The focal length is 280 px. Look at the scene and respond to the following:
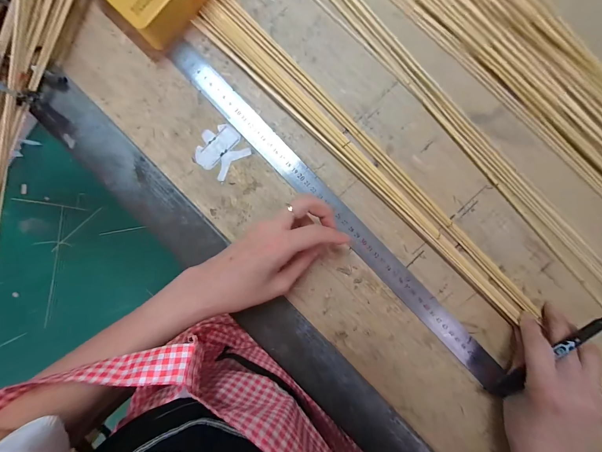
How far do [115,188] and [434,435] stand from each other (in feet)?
1.496

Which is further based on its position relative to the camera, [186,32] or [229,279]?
[186,32]

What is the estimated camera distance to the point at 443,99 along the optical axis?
0.302 meters

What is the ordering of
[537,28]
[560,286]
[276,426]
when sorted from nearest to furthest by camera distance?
[276,426] < [537,28] < [560,286]

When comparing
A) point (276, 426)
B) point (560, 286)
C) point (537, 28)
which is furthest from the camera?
point (560, 286)

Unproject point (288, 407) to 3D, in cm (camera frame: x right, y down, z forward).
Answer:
(-1.2, 16.6, 26.0)

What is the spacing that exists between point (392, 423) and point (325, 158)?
0.307m

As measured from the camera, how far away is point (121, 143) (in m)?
0.319

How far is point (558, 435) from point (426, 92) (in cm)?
34.1

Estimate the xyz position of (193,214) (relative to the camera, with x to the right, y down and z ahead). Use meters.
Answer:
(-0.122, -0.013, 0.320)

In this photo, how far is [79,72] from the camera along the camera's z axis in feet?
1.050

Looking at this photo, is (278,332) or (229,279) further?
(278,332)

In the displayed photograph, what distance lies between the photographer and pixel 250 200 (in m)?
0.321

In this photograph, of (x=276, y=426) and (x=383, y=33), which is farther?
(x=383, y=33)

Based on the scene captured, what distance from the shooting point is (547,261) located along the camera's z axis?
1.016 ft

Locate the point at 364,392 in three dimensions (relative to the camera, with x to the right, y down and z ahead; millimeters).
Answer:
(71, 186, 319)

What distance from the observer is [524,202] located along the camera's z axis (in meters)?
0.305

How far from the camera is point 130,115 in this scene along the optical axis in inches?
12.57

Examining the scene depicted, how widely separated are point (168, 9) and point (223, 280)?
275 mm

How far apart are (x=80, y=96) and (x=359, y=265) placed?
1.206 ft

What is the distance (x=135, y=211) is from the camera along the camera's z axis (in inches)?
12.90

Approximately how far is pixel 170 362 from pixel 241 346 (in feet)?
0.706

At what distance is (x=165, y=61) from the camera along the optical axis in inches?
12.46
